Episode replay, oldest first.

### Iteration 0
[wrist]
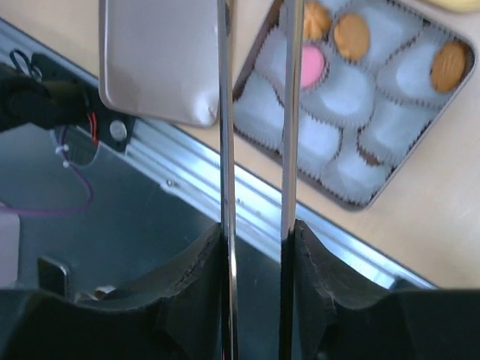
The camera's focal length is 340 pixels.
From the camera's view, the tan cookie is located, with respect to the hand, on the right.

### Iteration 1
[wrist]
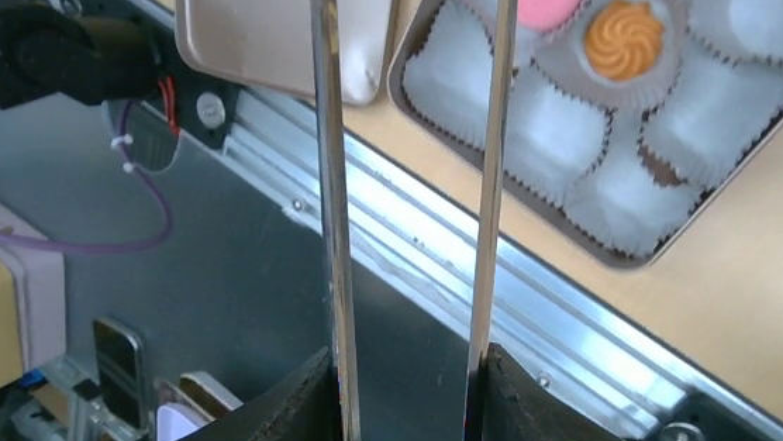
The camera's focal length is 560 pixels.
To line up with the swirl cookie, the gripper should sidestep right.
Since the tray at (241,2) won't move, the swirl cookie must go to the left in the image to meet it.
